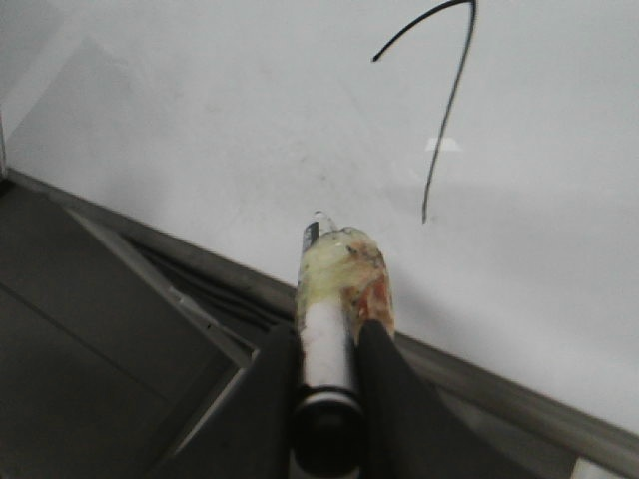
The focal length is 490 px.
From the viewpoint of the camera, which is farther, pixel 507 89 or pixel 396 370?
pixel 507 89

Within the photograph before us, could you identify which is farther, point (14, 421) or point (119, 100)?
point (14, 421)

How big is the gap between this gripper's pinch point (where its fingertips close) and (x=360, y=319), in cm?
1.3

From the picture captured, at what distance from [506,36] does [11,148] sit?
0.672 m

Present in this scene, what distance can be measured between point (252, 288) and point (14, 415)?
94.4cm

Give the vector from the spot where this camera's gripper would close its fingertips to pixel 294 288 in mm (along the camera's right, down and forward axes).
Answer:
(-20, 8, 205)

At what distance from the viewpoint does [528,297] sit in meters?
0.212

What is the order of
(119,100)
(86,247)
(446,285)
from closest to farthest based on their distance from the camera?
(446,285), (119,100), (86,247)

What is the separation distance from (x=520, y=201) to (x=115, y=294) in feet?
3.355

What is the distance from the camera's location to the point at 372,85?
9.84 inches

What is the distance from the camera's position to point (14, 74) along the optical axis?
0.593m

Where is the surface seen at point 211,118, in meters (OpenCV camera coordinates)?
(-0.079, -0.078, 0.344)

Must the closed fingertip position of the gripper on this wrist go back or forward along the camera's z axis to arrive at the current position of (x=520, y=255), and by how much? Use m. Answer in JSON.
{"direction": "forward", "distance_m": 0.094}

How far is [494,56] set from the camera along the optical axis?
0.673 ft

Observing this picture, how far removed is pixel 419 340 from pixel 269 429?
19.6 centimetres

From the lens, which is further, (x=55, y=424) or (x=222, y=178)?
(x=55, y=424)

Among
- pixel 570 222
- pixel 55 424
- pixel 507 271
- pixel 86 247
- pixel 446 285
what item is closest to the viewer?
pixel 570 222

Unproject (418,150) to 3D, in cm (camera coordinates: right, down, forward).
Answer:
(4.6, -3.8, 23.8)

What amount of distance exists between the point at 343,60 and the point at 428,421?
0.726 ft

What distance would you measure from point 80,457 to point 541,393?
1.246m

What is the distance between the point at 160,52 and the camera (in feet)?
1.214

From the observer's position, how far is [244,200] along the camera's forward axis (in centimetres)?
34.1

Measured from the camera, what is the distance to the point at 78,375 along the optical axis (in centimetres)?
108.6

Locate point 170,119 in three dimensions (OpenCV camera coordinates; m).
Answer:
(-0.118, -0.085, 0.378)

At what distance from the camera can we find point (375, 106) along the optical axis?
251 millimetres

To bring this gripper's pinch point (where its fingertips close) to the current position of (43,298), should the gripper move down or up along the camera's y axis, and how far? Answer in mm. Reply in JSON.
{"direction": "down", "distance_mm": 106}

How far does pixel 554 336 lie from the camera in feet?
0.679
